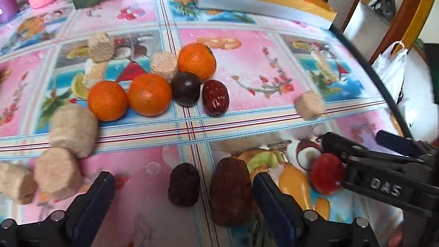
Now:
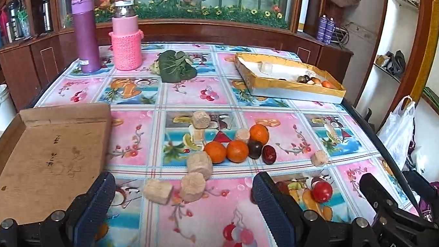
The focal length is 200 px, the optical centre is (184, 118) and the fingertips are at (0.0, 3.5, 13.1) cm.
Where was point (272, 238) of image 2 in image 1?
out of view
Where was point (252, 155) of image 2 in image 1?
[181, 101]
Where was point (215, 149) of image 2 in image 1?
[102, 95]
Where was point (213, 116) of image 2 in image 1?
[127, 40]
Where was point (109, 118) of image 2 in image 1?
out of view
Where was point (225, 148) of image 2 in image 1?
[123, 92]
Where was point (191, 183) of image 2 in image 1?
[49, 170]
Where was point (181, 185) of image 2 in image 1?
[36, 173]
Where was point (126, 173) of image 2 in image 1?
out of view
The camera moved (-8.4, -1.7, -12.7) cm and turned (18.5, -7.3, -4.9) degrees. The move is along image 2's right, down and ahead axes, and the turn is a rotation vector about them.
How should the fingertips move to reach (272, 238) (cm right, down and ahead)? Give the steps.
In image 1: out of view, so can't triangulate
Estimated depth ≈ 18.2 cm
Right of the camera ≈ 10.0 cm
Down from the camera ≈ 13.7 cm
Offset = (right, down, depth) - fingertips = (10.0, 13.7, 18.2) - (0.0, 3.5, 13.1) = (10.0, 10.2, 5.1) cm
If I closed now, would that point be between the fingertips? no
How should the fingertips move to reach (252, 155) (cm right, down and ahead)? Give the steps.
In image 1: (181, 101)
Lens distortion: too large to triangulate
Estimated depth ≈ 27.6 cm
Right of the camera ≈ 10.0 cm
Down from the camera ≈ 5.4 cm
Offset = (right, down, depth) - fingertips = (10.0, 5.4, 27.6) - (0.0, 3.5, 13.1) = (10.0, 1.9, 14.5) cm
If I closed now, would that point be between the fingertips? no
